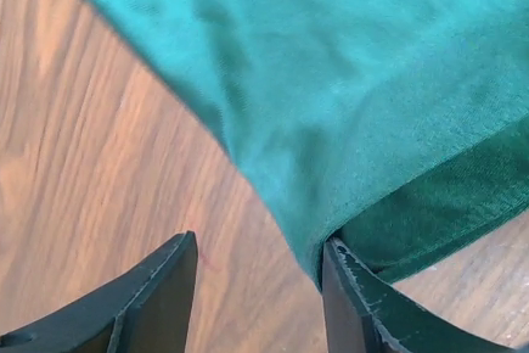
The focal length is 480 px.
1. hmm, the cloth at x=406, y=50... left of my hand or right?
right
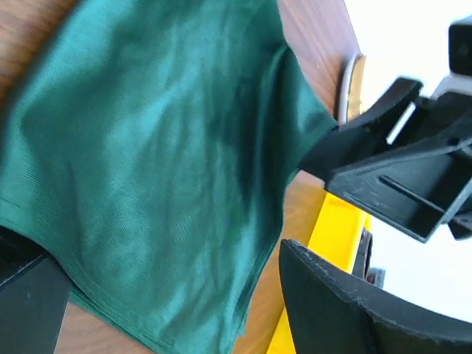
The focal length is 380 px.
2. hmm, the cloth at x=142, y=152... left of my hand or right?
left
